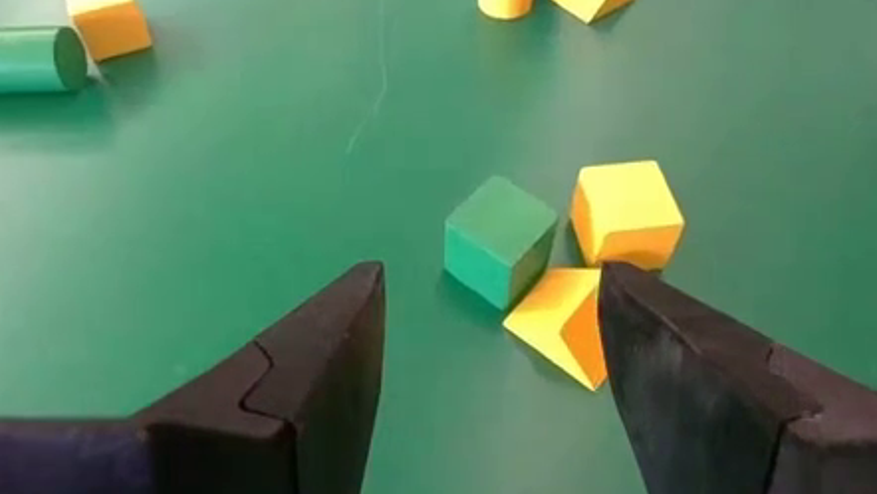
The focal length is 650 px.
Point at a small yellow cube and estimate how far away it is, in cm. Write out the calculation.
Position in the image: (110, 16)
Opposite edges: (73, 25), (140, 6)
Size in pixels = sqrt((140 - 73)^2 + (25 - 6)^2) = 70 px
Physical size ≈ 3.3 cm
Distance = focal length * physical size / size in pixels = 650 * 3.3 / 70 = 30.6 cm
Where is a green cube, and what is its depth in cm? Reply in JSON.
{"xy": [501, 239], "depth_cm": 22.0}
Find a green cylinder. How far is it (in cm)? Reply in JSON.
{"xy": [6, 58], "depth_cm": 29.8}
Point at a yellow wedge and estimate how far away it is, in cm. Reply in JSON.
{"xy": [566, 324], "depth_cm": 21.2}
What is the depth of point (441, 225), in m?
0.263
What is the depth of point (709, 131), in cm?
29.6
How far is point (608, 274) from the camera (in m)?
0.103
